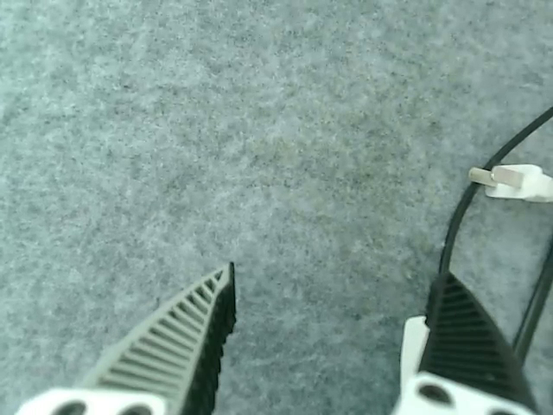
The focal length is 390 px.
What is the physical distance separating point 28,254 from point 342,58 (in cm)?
16.1

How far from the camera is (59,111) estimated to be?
0.532 ft

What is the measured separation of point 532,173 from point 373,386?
0.112 metres

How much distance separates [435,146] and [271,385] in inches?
5.13

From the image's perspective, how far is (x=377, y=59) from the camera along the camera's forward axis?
0.640ft

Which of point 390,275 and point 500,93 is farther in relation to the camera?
point 500,93

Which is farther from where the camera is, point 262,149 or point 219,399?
point 262,149

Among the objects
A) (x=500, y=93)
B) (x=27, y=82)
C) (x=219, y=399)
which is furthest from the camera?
(x=500, y=93)

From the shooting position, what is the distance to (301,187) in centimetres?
17.0

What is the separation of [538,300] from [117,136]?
195 mm

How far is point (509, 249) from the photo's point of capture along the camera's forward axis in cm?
17.9

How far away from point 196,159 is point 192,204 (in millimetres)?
20

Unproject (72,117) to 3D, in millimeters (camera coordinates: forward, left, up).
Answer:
(162, 84, 38)

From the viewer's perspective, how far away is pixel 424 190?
0.590 ft

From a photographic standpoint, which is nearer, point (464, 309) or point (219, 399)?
point (464, 309)

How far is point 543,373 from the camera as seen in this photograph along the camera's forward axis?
0.542 ft

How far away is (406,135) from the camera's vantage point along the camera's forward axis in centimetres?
18.6

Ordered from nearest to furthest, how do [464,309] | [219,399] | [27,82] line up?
[464,309]
[219,399]
[27,82]

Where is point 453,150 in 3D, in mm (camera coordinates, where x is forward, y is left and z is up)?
(188, -86, 28)

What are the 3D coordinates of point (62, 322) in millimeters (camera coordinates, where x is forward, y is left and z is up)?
(142, 77, -41)

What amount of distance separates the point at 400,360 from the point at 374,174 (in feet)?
0.261

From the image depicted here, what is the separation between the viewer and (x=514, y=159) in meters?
0.193

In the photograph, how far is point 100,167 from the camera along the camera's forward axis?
0.520ft
